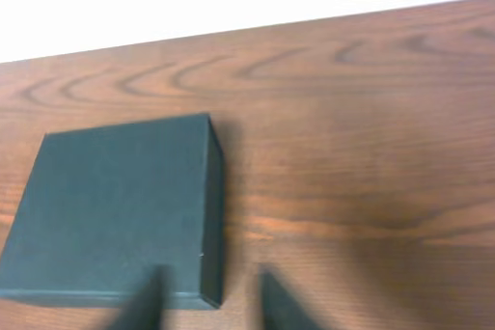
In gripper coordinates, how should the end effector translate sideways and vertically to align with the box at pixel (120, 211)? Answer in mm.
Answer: It's 84 millimeters left and 84 millimeters down in the gripper's frame.
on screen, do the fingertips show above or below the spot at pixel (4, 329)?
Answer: The fingertips appear above the spot at pixel (4, 329) in the picture.
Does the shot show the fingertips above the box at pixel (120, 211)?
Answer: No.
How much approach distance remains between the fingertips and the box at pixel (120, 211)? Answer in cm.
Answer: 17.9 centimeters or so.
